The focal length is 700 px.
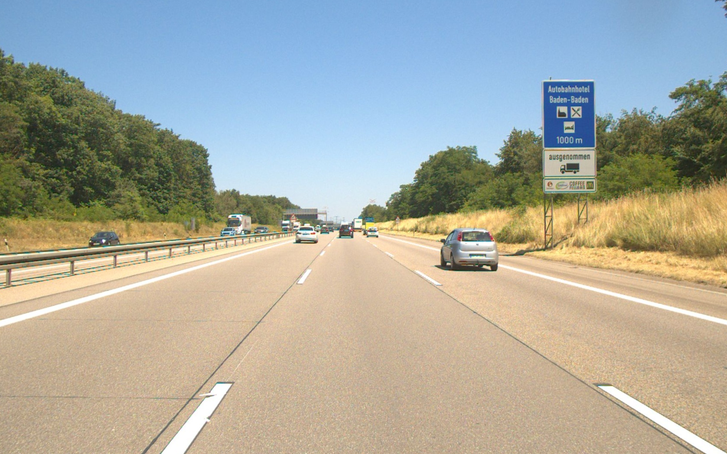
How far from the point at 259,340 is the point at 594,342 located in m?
4.47

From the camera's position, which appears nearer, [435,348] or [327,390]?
[327,390]

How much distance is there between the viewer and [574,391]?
21.8ft

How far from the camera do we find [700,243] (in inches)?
959

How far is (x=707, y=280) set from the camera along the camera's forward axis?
19657 mm

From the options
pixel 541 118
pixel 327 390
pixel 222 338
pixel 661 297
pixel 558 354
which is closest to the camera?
pixel 327 390

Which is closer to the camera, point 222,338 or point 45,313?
point 222,338

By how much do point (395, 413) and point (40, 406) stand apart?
3.01m

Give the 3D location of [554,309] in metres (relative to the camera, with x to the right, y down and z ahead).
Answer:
(3.59, 1.49, 13.19)

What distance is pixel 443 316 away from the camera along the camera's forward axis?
12136mm

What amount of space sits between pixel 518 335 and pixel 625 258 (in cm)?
1981

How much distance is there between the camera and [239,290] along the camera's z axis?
1650cm

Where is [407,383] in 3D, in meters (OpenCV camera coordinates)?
(0.43, 1.47, 6.91)

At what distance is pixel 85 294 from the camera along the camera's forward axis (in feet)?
49.6

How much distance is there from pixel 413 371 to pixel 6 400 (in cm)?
387

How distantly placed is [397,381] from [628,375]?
7.98ft

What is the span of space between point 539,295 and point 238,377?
10.2 m

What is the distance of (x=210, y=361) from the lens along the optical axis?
25.7 feet

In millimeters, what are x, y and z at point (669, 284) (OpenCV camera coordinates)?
(8438, 1511, 19307)

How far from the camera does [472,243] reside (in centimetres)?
2361

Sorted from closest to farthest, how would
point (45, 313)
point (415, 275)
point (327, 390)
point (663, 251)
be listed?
1. point (327, 390)
2. point (45, 313)
3. point (415, 275)
4. point (663, 251)

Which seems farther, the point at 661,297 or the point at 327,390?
the point at 661,297

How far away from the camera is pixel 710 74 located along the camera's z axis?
149 ft
